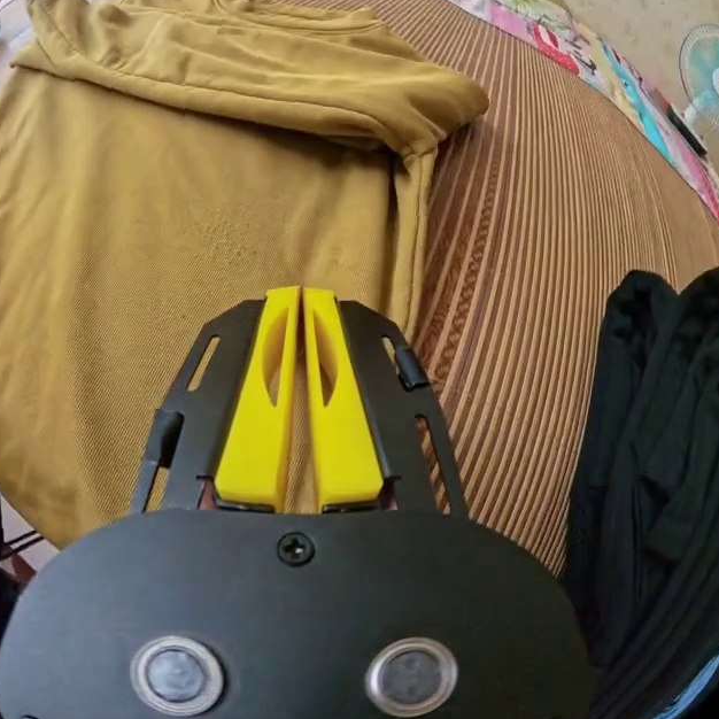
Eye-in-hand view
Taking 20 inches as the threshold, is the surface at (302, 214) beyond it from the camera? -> No
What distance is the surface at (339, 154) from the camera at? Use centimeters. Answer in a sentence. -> The surface at (339, 154) appears at a camera distance of 20.7 centimeters.
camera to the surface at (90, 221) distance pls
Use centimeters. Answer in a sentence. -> Seen from the camera, the surface at (90, 221) lies at a depth of 14.8 centimeters.
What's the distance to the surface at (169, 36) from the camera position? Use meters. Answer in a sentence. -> The surface at (169, 36) lies at roughly 0.180 meters from the camera.
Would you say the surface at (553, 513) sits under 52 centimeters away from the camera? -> Yes
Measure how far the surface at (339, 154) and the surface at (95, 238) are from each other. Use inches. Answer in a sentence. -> distance from the surface at (339, 154) to the surface at (95, 238) is roughly 7.2 inches
